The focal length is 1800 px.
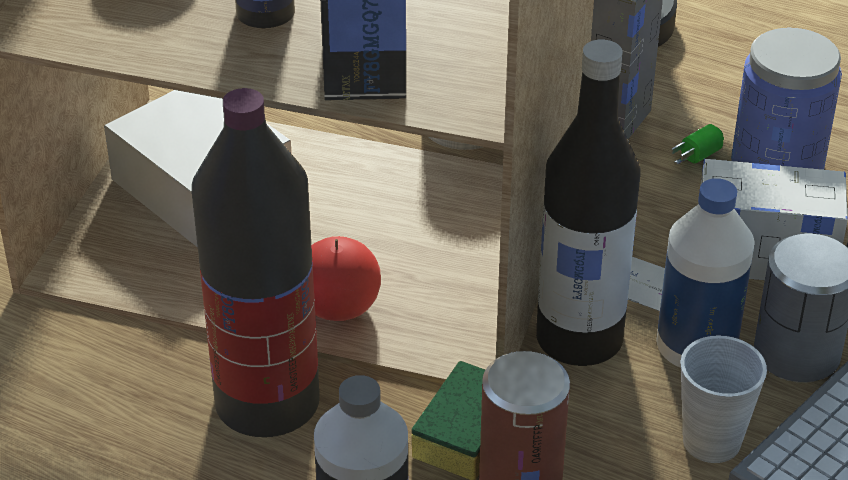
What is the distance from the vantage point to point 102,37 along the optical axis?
143.6cm

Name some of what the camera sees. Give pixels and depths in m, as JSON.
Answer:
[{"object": "sponge", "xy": [452, 424], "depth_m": 1.438}, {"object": "bottle", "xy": [589, 222], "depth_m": 1.431}]

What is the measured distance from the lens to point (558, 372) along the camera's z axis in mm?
1360

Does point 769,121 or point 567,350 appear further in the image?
point 769,121

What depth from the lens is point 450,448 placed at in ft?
4.675

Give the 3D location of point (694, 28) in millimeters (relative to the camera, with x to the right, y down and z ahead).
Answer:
(289, -226, 1918)

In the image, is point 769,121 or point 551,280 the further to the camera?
point 769,121

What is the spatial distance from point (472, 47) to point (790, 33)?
39.4 centimetres

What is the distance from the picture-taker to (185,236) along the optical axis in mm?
1648

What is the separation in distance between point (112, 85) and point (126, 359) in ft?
1.005

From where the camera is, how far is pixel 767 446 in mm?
1448

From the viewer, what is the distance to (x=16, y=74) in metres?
1.514

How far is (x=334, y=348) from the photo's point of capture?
1.543 m

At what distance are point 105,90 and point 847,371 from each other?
0.729 m

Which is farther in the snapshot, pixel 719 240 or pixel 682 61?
pixel 682 61

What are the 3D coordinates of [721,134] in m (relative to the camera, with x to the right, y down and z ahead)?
(0.289, -0.102, 1.743)

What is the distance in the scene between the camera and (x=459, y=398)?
1.460m

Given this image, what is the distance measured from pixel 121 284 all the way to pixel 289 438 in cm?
24.0
